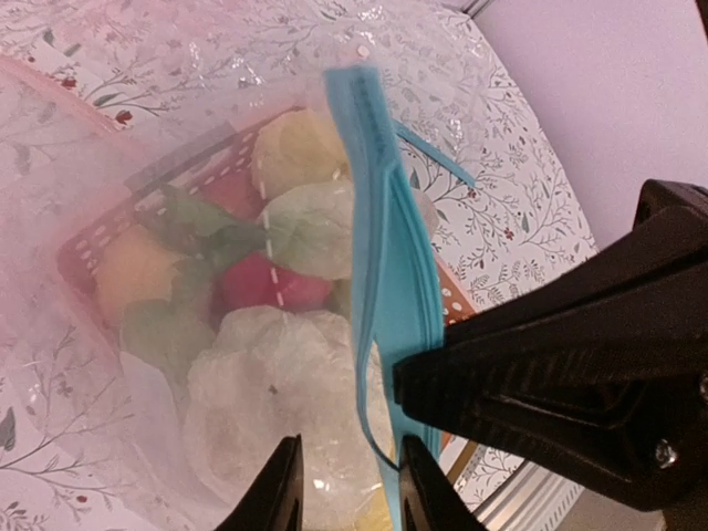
A straight line from the surface at column 621, row 205 to the surface at column 485, row 362 would be 70.2 cm long.
The camera is separated from the surface at column 461, row 54 by 56.3 cm.
Measured point to point, the surface at column 529, row 132 and the surface at column 216, row 74 are 51.7 cm apart.
The surface at column 495, row 420 and the surface at column 248, row 32 sit about 44.2 cm from each other.
The estimated depth of the surface at column 485, row 362 from the camera is 6.3 cm.
